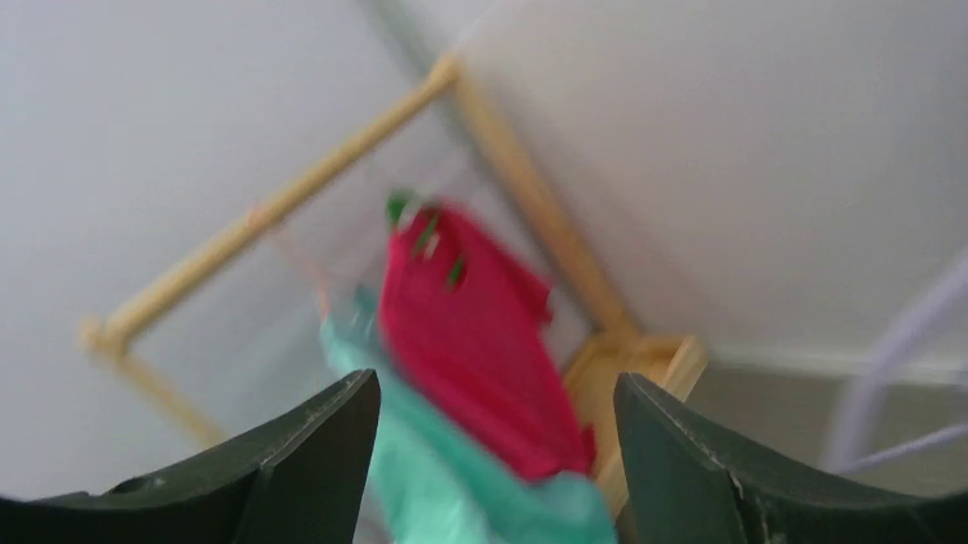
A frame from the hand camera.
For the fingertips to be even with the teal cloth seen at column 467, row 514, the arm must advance 8 cm.
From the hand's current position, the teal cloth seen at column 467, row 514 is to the left.
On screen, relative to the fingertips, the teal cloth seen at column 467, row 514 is lower.
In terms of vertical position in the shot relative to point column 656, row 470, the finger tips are further up.
